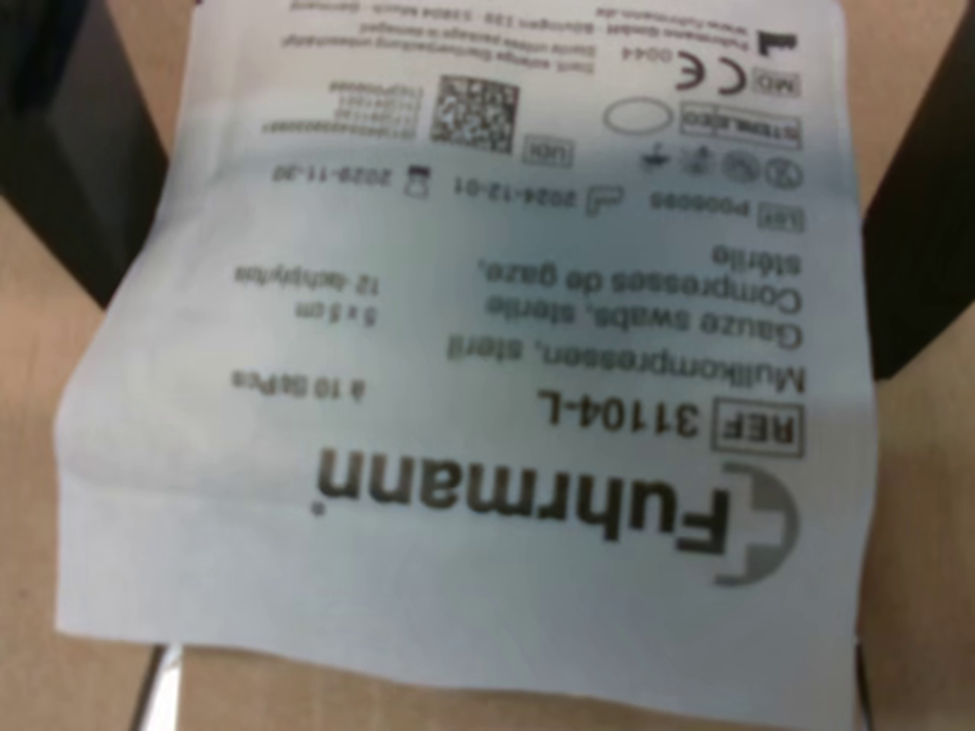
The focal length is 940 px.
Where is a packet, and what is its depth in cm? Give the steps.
Position in the image: (474, 351)
Edge pixels: (116, 296), (869, 369)
Size in pixels = sqrt((869 - 116)^2 + (369 - 296)^2) = 757 px
Actual size ≈ 6.6 cm
Depth = focal length * actual size / size in pixels = 940 * 6.6 / 757 = 8.2 cm
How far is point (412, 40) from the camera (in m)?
0.094
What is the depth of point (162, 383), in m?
0.081
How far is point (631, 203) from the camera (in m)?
0.086
